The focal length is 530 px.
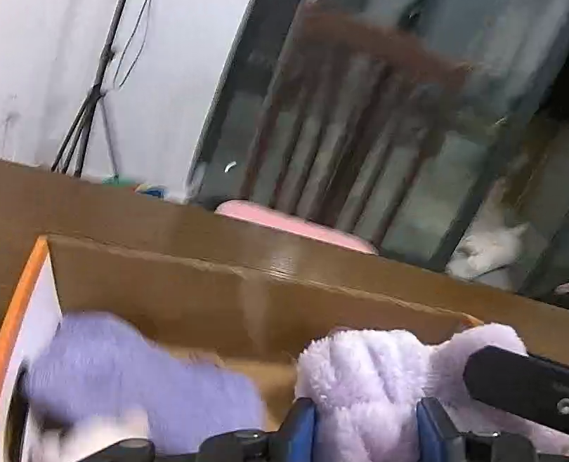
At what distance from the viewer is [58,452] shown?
212 mm

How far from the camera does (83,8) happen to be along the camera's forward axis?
5.133ft

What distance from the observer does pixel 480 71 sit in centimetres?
193.7

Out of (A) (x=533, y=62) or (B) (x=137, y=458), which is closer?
(B) (x=137, y=458)

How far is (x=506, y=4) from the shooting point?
179.3 cm

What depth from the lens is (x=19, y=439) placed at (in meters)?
0.218

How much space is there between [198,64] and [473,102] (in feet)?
3.605

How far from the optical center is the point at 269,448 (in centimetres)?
10.3

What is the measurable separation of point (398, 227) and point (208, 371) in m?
2.061

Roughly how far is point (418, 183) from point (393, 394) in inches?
84.66

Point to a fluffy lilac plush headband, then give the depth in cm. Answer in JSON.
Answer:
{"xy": [364, 411], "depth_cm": 13.5}

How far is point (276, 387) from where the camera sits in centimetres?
35.4

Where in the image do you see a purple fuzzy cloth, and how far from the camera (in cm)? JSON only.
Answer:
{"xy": [140, 383], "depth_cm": 27.6}

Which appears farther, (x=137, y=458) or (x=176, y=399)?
(x=176, y=399)

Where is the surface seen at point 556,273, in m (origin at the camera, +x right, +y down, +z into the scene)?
(1.388, 0.201, 2.428)

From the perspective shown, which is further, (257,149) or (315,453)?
(257,149)

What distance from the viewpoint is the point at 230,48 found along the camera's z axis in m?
1.712

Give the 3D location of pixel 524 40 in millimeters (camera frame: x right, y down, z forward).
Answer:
(930, -795, 1858)

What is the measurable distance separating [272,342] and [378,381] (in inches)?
9.38
